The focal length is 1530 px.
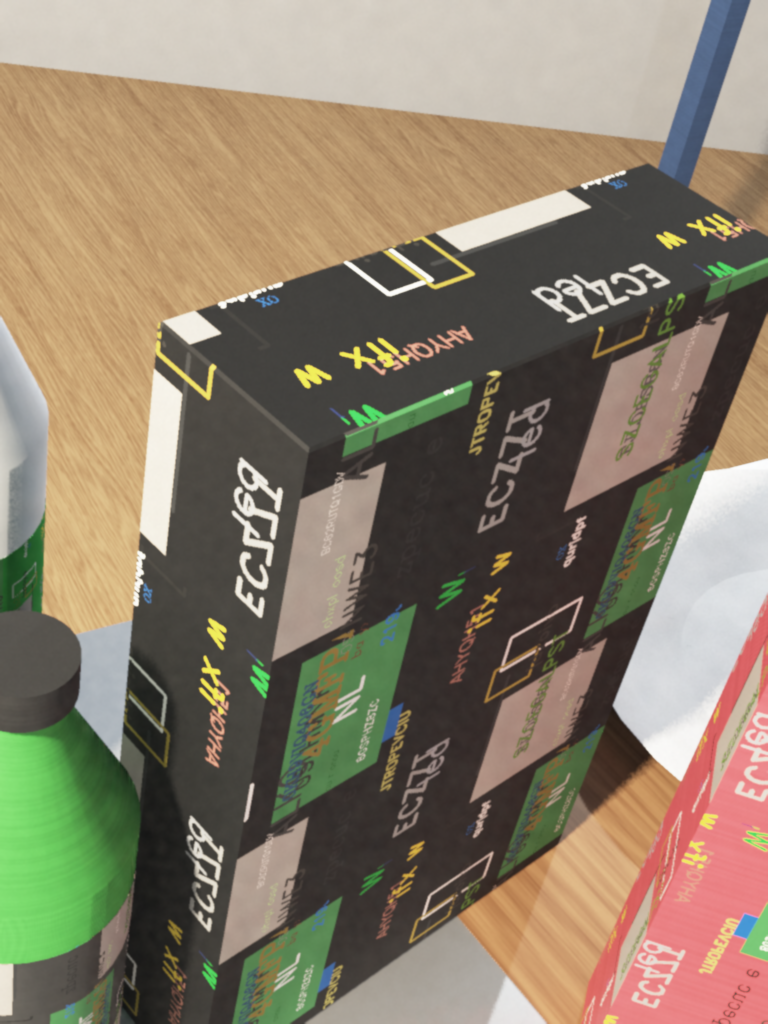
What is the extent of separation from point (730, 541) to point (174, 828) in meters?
0.418

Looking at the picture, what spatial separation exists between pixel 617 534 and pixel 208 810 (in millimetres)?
154

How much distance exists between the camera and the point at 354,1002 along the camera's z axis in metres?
0.564

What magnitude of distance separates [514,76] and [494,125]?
0.099m

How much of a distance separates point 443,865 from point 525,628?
0.397 ft

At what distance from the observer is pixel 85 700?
65.1 cm

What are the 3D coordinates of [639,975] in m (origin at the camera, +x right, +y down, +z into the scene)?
(0.083, 0.150, 0.494)

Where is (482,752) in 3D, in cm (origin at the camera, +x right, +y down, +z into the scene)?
(3.3, 8.1, 51.7)

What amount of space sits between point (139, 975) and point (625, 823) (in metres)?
0.227

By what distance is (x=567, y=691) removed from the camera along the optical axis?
1.763 ft

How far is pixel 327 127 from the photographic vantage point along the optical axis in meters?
2.801

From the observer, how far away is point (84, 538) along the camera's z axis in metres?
1.872

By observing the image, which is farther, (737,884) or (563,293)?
(737,884)

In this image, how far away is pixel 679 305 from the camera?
0.422 m

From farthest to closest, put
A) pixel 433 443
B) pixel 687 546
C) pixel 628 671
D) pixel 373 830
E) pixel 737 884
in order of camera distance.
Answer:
pixel 687 546 → pixel 628 671 → pixel 373 830 → pixel 737 884 → pixel 433 443

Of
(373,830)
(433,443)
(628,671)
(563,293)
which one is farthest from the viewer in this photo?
(628,671)

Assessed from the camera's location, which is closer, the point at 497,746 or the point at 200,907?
the point at 200,907

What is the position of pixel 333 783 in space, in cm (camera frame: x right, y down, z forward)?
(-1.5, 8.0, 45.1)

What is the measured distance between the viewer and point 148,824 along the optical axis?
0.474 m

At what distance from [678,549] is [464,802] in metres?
0.284

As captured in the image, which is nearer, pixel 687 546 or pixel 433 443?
pixel 433 443

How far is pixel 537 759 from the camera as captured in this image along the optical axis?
557mm

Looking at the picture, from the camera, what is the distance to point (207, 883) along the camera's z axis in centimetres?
45.7
